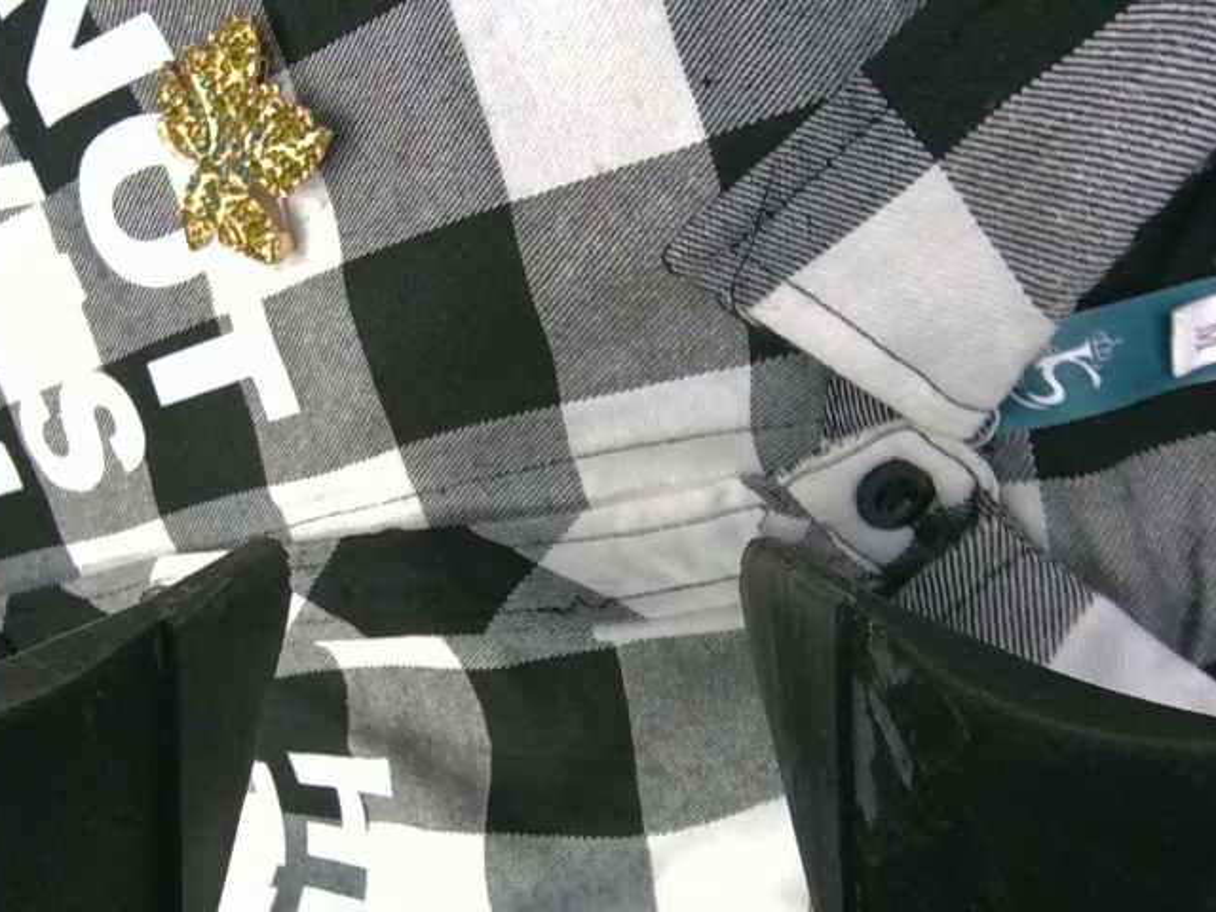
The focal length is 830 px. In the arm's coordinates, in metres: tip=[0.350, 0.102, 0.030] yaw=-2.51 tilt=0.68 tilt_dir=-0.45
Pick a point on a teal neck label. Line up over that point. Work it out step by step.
Teal neck label: at (1148, 346)
Where the gripper would land: (540, 527)
Offset right in the image ≈ 0.093 m
Offset up in the image ≈ 0.041 m
Image right, in the arm's axes = (cos(yaw), sin(yaw)) = (cos(-2.51), sin(-2.51)) = (-0.807, -0.590)
Image up, in the arm's axes = (-sin(yaw), cos(yaw)) = (0.590, -0.807)
Move = offset right × image right + offset up × image up = 0.093 × (-0.807, -0.590) + 0.041 × (0.590, -0.807) = (-0.051, -0.088) m
Target = tip + move = (0.350, 0.102) + (-0.051, -0.088) = (0.299, 0.014) m
Length of the move = √((-0.051)² + (-0.088)²) = 0.102 m
Lined up to begin with (within 0.02 m)? 0.102 ≥ 0.02, so no
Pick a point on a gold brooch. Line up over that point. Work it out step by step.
Gold brooch: at (253, 141)
Where the gripper would land: (540, 527)
Offset right in the image ≈ -0.056 m
Offset up in the image ≈ 0.072 m
Image right, in the arm's axes = (cos(yaw), sin(yaw)) = (cos(-2.51), sin(-2.51)) = (-0.807, -0.590)
Image up, in the arm's axes = (-sin(yaw), cos(yaw)) = (0.590, -0.807)
Move = offset right × image right + offset up × image up = -0.056 × (-0.807, -0.590) + 0.072 × (0.590, -0.807) = (0.088, -0.025) m
Target = tip + move = (0.350, 0.102) + (0.088, -0.025) = (0.438, 0.077) m
Length of the move = √(0.088² + (-0.025)²) = 0.091 m
Lined up to begin with (within 0.02 m)? 0.091 ≥ 0.02, so no
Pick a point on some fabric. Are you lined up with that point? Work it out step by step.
Fabric: at (35, 403)
Where the gripper would land: (540, 527)
Offset right in the image ≈ -0.130 m
Offset up in the image ≈ 0.014 m
Image right, in the arm's axes = (cos(yaw), sin(yaw)) = (cos(-2.51), sin(-2.51)) = (-0.807, -0.590)
Image up, in the arm's axes = (-sin(yaw), cos(yaw)) = (0.590, -0.807)
Move = offset right × image right + offset up × image up = -0.130 × (-0.807, -0.590) + 0.014 × (0.590, -0.807) = (0.113, 0.065) m
Target = tip + move = (0.350, 0.102) + (0.113, 0.065) = (0.463, 0.167) m
Length of the move = √(0.113² + 0.065²) = 0.130 m
Lined up (within 0.02 m)? 0.130 ≥ 0.02, so no
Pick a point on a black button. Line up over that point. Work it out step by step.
Black button: at (895, 493)
Where the gripper would land: (540, 527)
Offset right in the image ≈ 0.063 m
Offset up in the image ≈ 0.015 m
Image right, in the arm's axes = (cos(yaw), sin(yaw)) = (cos(-2.51), sin(-2.51)) = (-0.807, -0.590)
Image up, in the arm's axes = (-sin(yaw), cos(yaw)) = (0.590, -0.807)
Move = offset right × image right + offset up × image up = 0.063 × (-0.807, -0.590) + 0.015 × (0.590, -0.807) = (-0.042, -0.049) m
Target = tip + move = (0.350, 0.102) + (-0.042, -0.049) = (0.308, 0.053) m
Length of the move = √((-0.042)² + (-0.049)²) = 0.065 m
Lined up to begin with (within 0.02 m)? 0.065 ≥ 0.02, so no
